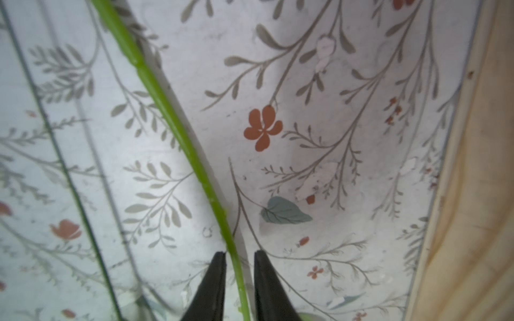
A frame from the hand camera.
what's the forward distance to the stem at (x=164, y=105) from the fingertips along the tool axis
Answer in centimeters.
1.2 centimeters ahead.
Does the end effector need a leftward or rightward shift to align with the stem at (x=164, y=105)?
Left!
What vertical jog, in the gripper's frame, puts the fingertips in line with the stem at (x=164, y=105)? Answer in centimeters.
Move the gripper 7.3 centimeters up.
